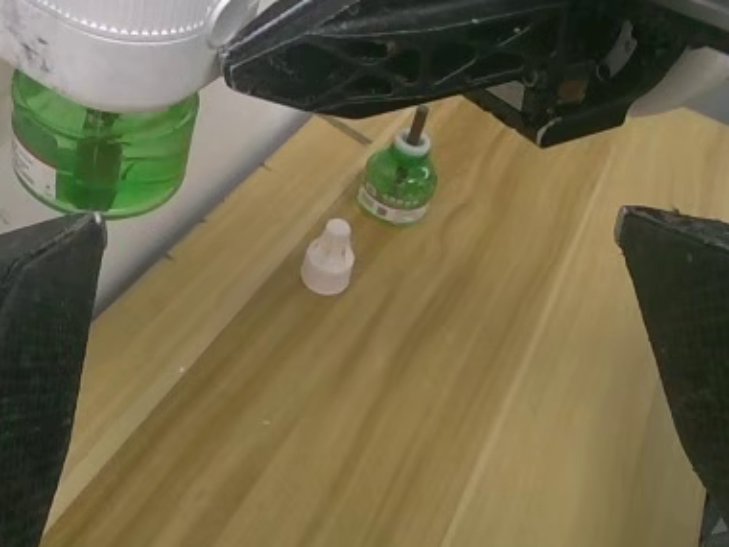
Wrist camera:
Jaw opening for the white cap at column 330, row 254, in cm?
Close to 2.5 centimeters.
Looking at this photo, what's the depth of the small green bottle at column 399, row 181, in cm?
I'd estimate 44.7 centimeters.
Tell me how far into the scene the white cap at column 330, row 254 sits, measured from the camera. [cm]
I'd estimate 39.8 centimeters.
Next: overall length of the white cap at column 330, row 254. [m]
I make the white cap at column 330, row 254 about 0.042 meters.
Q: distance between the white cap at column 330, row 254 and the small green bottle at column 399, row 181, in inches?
Approximately 2.9 inches.
